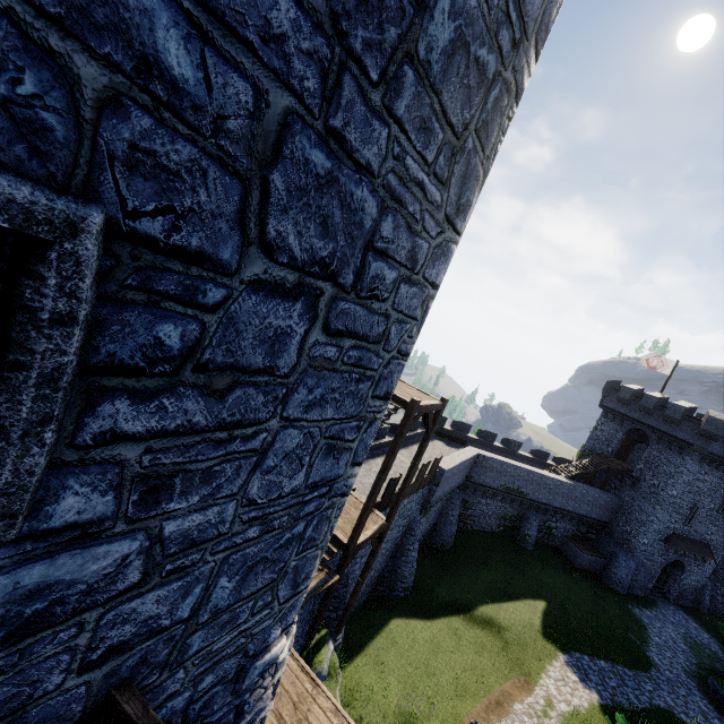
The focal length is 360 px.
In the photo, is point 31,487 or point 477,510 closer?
point 31,487

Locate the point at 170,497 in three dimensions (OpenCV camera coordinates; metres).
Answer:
(-1.28, 0.90, 2.41)

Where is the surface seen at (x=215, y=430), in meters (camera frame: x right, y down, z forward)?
(-1.00, 0.47, 2.48)

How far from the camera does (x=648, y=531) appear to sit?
31734mm

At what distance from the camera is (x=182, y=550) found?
272 centimetres

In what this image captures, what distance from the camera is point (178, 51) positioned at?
148 centimetres

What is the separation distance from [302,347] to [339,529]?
1296 centimetres

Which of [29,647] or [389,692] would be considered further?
[389,692]

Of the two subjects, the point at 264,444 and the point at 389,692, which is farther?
the point at 389,692

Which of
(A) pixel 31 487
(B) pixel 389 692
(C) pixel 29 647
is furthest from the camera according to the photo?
(B) pixel 389 692

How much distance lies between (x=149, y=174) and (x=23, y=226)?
0.54 m

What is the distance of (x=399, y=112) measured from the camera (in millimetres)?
2602

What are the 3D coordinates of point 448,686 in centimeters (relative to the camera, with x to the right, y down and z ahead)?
(425, 1591, 1777)

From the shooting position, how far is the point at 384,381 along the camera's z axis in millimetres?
4184

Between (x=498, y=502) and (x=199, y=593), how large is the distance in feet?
112

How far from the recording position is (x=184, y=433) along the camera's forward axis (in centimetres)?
229

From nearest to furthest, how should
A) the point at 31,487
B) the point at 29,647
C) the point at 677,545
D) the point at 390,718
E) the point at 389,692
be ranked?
the point at 31,487 → the point at 29,647 → the point at 390,718 → the point at 389,692 → the point at 677,545

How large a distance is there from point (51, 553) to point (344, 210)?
2680mm

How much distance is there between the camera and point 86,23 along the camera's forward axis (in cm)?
125

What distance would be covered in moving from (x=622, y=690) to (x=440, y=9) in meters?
31.1

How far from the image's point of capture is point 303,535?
4207mm

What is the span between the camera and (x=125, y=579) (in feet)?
7.88

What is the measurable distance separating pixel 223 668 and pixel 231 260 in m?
4.49
